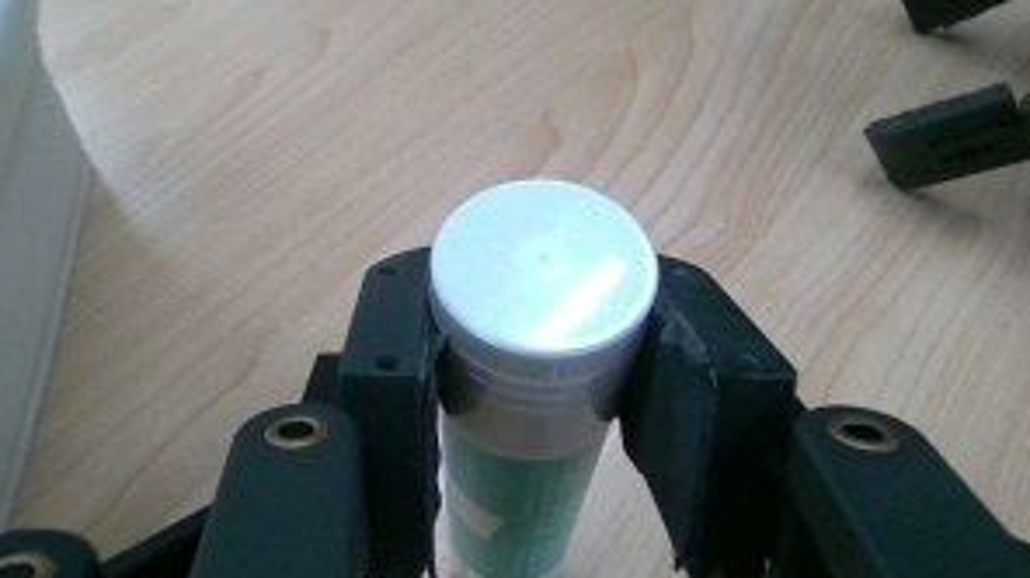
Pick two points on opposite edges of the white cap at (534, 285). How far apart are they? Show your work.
True size ≈ 2.6 cm
Opposite edges: (433, 285), (655, 285)
Size in the image = 655 - 433 = 222 px
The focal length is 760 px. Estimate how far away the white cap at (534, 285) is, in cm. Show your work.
Distance from the camera = focal length * true size / size in the image = 760 * 2.6 / 222 = 8.9 cm
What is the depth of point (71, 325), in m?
0.21
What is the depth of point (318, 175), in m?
0.25
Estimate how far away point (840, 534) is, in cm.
6.2
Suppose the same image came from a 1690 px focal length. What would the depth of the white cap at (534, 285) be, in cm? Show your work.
Distance from the camera = focal length * true size / size in the image = 1690 * 2.6 / 222 = 19.8 cm
